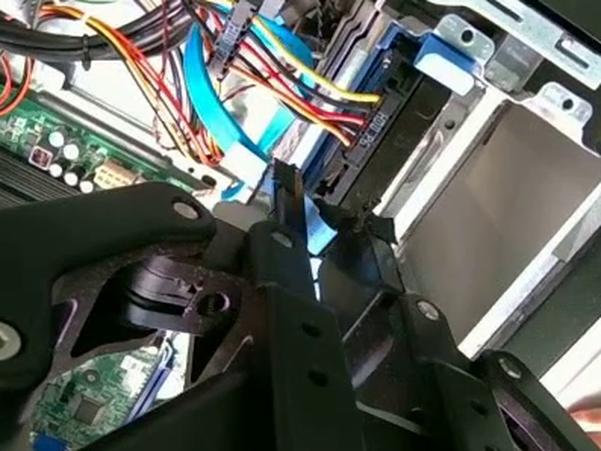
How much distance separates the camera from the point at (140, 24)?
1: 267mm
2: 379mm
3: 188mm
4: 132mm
1
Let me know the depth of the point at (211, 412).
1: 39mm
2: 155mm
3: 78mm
3
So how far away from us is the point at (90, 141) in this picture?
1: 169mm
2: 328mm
2
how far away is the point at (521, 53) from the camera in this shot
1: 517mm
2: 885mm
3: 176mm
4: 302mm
3
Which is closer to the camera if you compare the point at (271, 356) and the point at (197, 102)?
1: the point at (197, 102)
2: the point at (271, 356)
2
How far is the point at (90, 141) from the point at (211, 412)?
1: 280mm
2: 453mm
1
